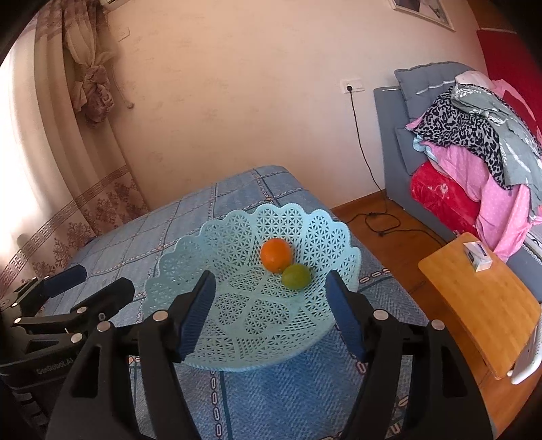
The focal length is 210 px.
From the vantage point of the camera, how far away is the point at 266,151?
1.225 m

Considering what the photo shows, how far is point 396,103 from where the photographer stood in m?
1.052

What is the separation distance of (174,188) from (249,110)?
2.202ft

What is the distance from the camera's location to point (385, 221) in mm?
1312

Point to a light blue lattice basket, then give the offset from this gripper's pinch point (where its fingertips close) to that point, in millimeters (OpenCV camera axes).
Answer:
[236,318], offset (-34, 64, 69)

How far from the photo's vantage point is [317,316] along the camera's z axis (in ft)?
0.524

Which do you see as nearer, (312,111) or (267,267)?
(267,267)

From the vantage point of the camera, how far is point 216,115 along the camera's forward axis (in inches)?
42.24

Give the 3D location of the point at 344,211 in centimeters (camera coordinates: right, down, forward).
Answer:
(56.9, -8.4, 150.1)

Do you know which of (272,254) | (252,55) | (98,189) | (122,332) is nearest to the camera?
(122,332)

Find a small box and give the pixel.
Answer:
[478, 255]

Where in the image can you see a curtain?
(68, 135)

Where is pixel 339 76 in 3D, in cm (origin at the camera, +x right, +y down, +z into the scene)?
(45.5, -94.0, 104.4)

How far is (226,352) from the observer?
150 millimetres

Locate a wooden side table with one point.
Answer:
[480, 304]

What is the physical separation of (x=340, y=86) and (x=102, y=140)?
153.4 cm

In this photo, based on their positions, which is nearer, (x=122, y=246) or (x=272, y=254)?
(x=272, y=254)

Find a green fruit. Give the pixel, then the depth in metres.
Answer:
(296, 276), 0.199 metres

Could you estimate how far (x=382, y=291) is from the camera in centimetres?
17.7

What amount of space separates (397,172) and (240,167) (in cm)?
109.7

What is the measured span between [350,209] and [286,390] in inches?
60.02

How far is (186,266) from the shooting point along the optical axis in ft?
0.799

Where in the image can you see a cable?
(371, 171)
